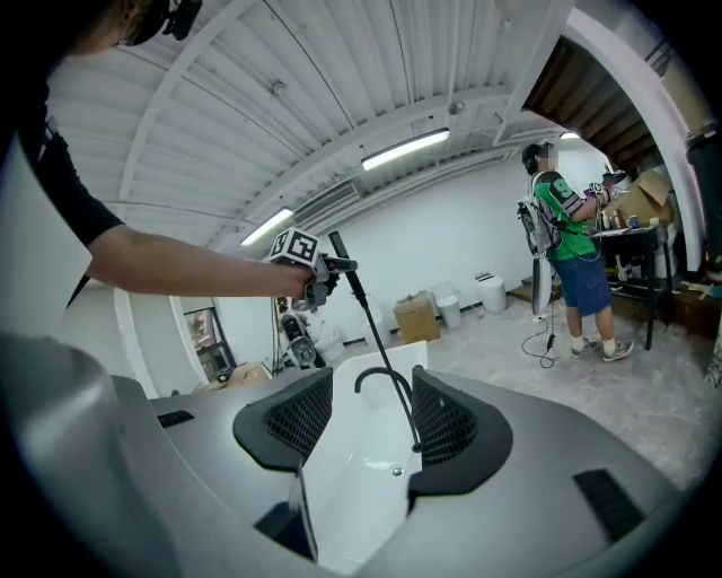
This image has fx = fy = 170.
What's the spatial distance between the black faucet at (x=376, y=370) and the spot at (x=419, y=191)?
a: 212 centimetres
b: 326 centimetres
b: 326 centimetres
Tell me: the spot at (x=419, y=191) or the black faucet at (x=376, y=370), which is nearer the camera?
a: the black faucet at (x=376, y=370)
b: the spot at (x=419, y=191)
a: the black faucet at (x=376, y=370)
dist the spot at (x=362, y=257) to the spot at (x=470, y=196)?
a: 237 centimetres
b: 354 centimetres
a: 237 centimetres
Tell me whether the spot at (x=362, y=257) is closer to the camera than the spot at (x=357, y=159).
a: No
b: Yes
a: No
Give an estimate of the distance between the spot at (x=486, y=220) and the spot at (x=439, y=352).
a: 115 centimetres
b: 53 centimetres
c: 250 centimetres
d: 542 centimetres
c: 250 centimetres
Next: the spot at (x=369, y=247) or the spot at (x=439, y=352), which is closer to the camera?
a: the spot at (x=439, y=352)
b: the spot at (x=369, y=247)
a: the spot at (x=439, y=352)
